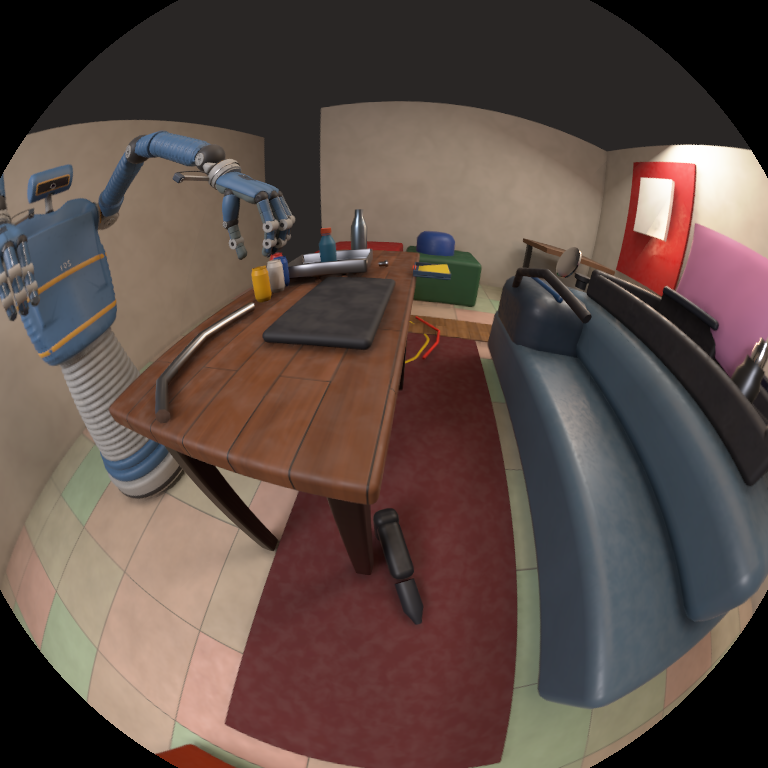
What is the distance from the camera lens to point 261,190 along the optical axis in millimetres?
414

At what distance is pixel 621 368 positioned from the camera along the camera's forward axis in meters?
0.769

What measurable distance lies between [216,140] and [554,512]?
170.03 inches

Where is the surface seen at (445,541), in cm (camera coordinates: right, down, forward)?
(23.5, 60.1, 85.9)

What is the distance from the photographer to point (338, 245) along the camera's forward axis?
2828 mm

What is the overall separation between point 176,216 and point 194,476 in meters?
2.853

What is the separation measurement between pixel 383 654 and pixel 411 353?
1.762 meters

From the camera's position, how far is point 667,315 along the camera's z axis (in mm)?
775

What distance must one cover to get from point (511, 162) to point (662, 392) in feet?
11.745

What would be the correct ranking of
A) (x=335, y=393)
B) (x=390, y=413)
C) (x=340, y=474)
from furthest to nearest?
1. (x=335, y=393)
2. (x=390, y=413)
3. (x=340, y=474)

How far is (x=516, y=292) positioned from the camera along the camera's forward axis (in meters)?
1.287

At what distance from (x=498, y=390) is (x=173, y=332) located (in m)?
3.063

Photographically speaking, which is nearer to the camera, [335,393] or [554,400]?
[335,393]

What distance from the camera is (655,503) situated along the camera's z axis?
479 millimetres

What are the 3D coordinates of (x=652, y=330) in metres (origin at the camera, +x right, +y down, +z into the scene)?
(1.107, -0.221, 0.659)

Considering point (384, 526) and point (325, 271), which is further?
point (384, 526)

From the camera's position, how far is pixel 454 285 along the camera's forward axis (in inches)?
102.00

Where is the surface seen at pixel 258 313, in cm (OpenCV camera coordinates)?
(-29.0, -16.3, 54.5)

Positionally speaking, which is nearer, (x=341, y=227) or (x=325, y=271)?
(x=325, y=271)

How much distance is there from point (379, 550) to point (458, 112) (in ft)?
14.615

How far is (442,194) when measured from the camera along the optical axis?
112.01 inches

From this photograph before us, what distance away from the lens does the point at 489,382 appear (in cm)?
167.3

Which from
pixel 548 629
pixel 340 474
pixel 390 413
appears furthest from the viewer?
pixel 548 629
